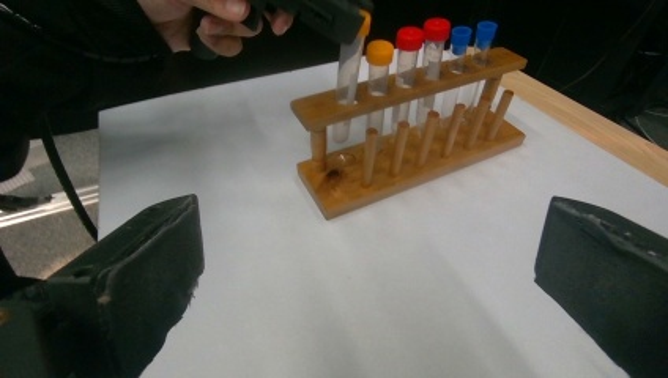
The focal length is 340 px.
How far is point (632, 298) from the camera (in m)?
0.063
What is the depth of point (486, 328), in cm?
23.5
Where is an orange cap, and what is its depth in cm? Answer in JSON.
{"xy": [378, 48], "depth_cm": 25.9}
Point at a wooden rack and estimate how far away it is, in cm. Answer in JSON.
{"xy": [353, 177], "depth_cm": 32.1}
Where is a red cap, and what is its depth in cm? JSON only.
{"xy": [408, 35], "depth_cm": 26.5}
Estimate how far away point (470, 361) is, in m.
0.219
